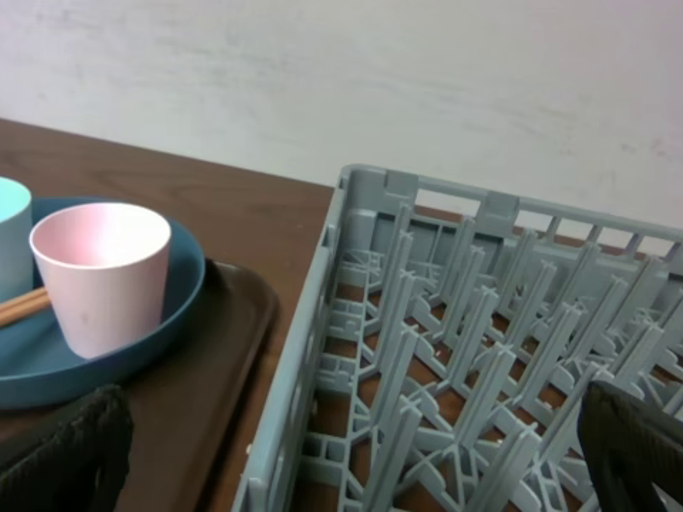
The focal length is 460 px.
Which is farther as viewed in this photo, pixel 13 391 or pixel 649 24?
pixel 649 24

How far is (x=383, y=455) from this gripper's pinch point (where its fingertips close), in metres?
0.137

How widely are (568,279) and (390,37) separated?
322mm

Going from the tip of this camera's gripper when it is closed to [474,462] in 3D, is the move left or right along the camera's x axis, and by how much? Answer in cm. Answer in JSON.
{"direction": "right", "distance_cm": 7.6}

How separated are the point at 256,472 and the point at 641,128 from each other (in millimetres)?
582

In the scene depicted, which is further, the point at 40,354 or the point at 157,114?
the point at 157,114

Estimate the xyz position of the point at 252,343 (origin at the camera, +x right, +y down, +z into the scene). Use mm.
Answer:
(-64, 63, 335)

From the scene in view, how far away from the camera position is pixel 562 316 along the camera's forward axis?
28.6cm

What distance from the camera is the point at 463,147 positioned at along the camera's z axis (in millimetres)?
566

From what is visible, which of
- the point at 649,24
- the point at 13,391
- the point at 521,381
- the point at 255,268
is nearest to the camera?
the point at 13,391

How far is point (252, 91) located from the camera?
22.08 inches

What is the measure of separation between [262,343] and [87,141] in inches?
17.10

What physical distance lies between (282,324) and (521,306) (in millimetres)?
187

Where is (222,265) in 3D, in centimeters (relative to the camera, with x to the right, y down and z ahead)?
(-10.3, 0.8, 40.2)

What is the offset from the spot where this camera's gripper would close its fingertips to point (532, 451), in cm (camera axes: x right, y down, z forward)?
(8.1, 4.9, 10.0)

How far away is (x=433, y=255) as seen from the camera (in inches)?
16.92

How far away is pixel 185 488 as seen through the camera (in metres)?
0.238

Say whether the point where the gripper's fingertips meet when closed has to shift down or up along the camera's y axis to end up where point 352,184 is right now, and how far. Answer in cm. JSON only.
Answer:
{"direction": "up", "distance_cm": 9.3}

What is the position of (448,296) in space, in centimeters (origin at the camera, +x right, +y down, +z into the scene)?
(9.7, 3.7, 41.7)

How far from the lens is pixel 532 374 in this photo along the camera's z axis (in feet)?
1.043

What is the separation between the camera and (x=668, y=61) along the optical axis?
496 millimetres

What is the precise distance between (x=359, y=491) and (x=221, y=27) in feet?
1.655

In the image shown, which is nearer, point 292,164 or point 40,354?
point 40,354

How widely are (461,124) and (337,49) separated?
0.170 meters

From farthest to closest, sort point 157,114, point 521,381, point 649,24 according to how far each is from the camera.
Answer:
point 157,114 > point 649,24 > point 521,381

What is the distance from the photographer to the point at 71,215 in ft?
0.937

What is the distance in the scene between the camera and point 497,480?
21.1 centimetres
